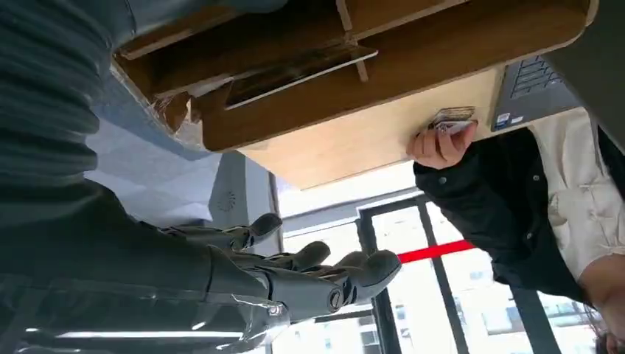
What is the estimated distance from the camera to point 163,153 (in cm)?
189.9

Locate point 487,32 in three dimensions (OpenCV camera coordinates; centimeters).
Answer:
(8.3, -7.1, 15.1)

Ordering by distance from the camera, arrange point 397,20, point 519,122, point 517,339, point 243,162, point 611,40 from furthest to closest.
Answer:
point 517,339
point 243,162
point 519,122
point 611,40
point 397,20

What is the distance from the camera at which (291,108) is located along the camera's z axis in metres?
0.169

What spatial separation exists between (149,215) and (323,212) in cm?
172.2

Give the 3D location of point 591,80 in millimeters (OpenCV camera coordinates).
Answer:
(199, -71, 226)

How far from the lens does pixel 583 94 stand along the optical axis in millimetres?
230

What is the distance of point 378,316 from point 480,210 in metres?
2.842

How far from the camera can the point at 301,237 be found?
3.834 m

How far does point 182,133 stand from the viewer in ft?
0.585

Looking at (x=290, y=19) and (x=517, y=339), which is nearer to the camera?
(x=290, y=19)

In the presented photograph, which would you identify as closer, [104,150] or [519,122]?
[519,122]

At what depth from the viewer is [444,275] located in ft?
10.101

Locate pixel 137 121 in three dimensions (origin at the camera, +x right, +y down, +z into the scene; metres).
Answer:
(-0.872, -0.289, 1.573)

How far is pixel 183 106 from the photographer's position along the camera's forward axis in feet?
0.601

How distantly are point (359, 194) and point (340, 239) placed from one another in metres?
0.752

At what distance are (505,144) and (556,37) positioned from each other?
0.656 metres

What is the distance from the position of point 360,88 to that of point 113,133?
5.945 ft

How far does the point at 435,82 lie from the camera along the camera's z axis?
149mm

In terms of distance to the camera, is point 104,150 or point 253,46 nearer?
point 253,46

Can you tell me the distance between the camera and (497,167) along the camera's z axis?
27.49 inches

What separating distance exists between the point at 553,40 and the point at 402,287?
336.2 cm

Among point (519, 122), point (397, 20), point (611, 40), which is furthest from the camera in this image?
point (519, 122)
